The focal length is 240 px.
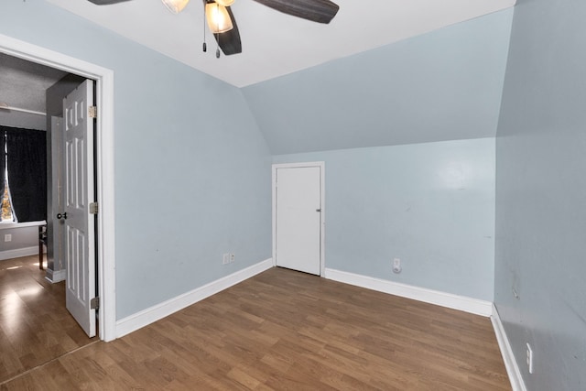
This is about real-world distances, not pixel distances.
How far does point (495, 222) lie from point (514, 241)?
2.52ft

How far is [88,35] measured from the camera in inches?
68.1

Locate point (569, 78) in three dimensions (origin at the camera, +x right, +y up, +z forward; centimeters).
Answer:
(99, 42, 85)

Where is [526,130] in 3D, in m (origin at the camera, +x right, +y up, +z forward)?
(1.34, 0.37, 1.37)

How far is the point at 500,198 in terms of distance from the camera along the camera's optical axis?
2.07 m

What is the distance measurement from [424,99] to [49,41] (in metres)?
2.90

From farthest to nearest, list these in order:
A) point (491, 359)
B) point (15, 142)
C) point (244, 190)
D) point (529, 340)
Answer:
point (15, 142) → point (244, 190) → point (491, 359) → point (529, 340)

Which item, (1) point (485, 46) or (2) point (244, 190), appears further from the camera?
(2) point (244, 190)

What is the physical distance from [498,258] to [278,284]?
7.45 feet

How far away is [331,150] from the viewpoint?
3186mm

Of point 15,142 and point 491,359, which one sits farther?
point 15,142

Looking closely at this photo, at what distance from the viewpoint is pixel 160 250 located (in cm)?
222

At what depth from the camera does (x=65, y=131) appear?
88.4 inches

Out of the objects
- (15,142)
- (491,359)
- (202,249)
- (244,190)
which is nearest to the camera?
(491,359)

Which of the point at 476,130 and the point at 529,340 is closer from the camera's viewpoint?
the point at 529,340

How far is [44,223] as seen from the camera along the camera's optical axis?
435 cm

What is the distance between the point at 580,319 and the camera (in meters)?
0.78

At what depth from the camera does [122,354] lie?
68.8 inches

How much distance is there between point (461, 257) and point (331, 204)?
4.99 ft

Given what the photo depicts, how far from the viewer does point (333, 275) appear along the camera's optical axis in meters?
3.19

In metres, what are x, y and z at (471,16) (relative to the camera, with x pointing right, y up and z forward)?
(1.21, 1.22, 1.63)

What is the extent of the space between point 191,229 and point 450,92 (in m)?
2.78

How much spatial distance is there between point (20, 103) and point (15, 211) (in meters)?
1.92
